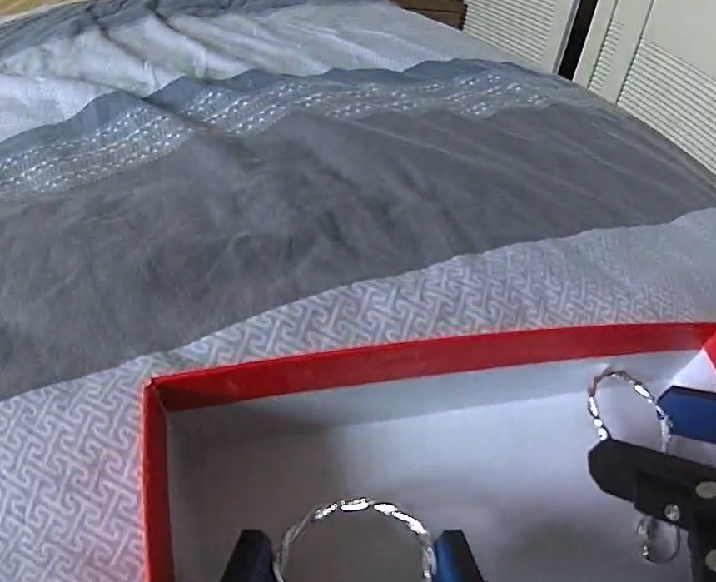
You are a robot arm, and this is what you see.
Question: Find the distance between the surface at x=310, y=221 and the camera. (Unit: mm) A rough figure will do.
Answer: approximately 223 mm

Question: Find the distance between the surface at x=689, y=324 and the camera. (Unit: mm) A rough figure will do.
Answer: approximately 159 mm

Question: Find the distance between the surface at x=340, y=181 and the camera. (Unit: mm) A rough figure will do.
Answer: approximately 252 mm

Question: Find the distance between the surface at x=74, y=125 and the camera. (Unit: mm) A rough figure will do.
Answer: approximately 306 mm

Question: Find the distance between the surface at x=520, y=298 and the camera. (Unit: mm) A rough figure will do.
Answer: approximately 200 mm

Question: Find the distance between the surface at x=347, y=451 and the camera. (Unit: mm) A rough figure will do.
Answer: approximately 146 mm

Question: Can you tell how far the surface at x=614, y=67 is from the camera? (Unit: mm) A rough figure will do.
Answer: approximately 1075 mm

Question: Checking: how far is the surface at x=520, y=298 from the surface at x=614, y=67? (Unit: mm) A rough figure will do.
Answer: approximately 1192 mm

